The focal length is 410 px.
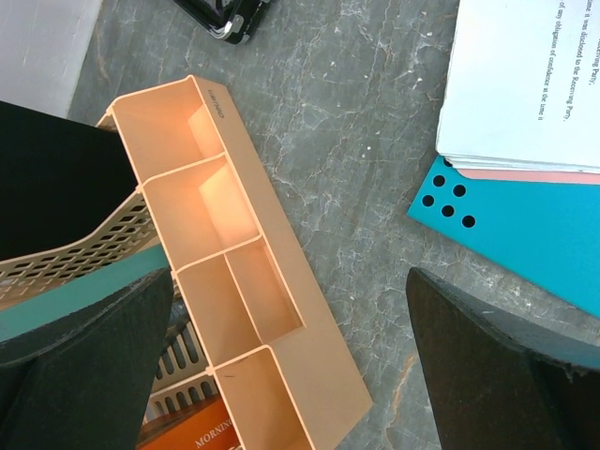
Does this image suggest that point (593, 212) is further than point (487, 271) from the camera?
No

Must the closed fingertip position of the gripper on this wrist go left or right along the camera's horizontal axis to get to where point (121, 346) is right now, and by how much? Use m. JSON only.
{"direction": "left", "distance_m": 0.042}

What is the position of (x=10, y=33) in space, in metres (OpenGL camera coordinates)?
(-0.348, 0.231, -0.478)

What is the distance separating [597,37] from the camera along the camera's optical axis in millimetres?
225

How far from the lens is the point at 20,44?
19.41 inches

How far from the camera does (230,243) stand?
370 mm

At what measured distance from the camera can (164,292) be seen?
137 millimetres

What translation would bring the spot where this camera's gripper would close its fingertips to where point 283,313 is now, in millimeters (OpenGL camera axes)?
(-10, -55, -190)

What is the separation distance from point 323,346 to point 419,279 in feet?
0.657

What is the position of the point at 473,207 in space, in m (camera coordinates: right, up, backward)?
(0.112, 0.011, -0.262)

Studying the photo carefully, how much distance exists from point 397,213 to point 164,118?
24.3 cm

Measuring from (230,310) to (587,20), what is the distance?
30.6 cm

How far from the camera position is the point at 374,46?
311mm

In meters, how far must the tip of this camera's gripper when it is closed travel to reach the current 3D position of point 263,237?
0.180

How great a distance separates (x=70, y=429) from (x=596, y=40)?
0.293 metres

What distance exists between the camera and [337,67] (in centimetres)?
32.9

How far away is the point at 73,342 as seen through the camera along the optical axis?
0.268ft

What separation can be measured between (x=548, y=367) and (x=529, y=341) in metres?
0.014

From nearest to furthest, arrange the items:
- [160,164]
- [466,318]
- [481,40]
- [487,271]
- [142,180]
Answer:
[466,318] < [481,40] < [487,271] < [142,180] < [160,164]

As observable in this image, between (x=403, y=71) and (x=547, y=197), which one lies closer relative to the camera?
(x=547, y=197)

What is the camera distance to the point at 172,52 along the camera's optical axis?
433mm

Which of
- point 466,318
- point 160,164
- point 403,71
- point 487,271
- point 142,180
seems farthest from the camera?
point 160,164

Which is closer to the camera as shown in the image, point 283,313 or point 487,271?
point 487,271

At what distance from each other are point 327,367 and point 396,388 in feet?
0.196

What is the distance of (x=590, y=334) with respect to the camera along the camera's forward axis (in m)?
0.249

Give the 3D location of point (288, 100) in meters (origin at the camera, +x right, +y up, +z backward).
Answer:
(-0.010, 0.109, -0.357)

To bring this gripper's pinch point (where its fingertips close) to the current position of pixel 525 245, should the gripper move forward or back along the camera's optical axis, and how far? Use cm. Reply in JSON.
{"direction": "forward", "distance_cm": 9.8}
